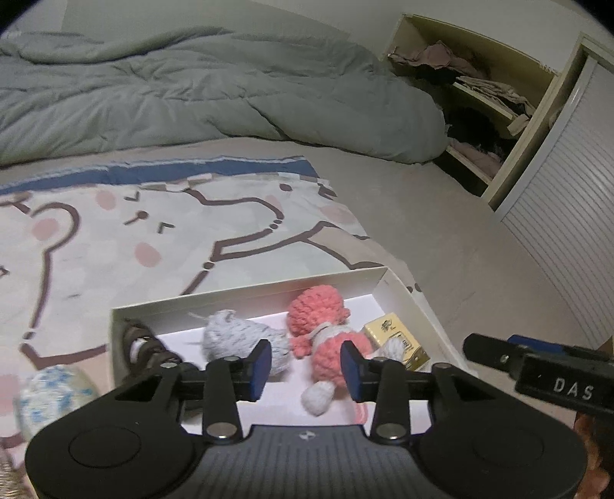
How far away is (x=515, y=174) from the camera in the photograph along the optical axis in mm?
740

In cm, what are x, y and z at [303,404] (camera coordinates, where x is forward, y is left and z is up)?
(24.1, 0.3, -11.3)

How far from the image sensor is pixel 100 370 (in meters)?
0.200

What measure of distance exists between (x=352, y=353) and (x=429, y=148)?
3.259 feet

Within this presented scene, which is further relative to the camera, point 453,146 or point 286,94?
point 453,146

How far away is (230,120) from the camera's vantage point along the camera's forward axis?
0.561 m

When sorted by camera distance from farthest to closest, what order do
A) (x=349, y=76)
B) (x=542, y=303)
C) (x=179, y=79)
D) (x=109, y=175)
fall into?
(x=349, y=76) > (x=542, y=303) > (x=179, y=79) > (x=109, y=175)

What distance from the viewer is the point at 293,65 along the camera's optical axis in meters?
0.727

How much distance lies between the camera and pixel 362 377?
0.333ft

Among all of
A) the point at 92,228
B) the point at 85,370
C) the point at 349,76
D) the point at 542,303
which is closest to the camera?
the point at 85,370

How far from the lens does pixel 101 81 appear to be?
415 millimetres

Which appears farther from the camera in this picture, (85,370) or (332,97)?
(332,97)

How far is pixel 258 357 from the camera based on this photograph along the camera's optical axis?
0.390ft

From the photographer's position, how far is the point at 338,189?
570 mm

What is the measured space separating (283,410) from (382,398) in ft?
0.607

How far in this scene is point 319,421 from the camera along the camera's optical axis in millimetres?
237

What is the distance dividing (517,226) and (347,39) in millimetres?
1050

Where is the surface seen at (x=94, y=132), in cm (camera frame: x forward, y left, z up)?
(40.1, 43.1, 29.8)

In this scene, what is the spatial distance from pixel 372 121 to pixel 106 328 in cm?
85.3

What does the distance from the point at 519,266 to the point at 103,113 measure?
1.102 meters

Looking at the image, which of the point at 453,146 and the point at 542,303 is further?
the point at 453,146

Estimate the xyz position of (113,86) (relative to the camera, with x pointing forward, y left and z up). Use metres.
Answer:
(0.425, 0.444, 0.442)

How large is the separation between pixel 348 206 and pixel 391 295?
0.250 m
